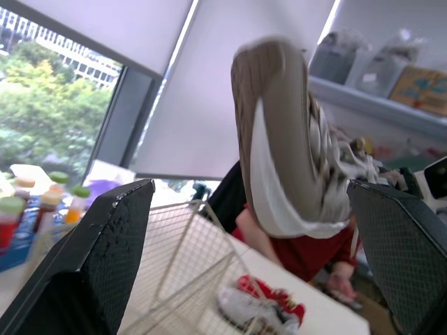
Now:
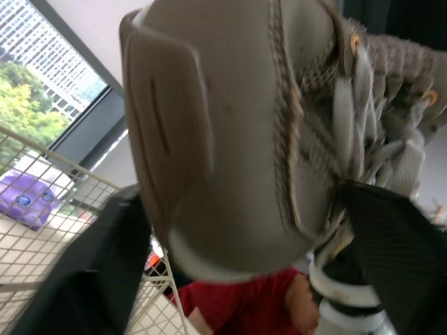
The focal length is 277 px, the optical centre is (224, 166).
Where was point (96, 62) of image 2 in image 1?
[107, 48]
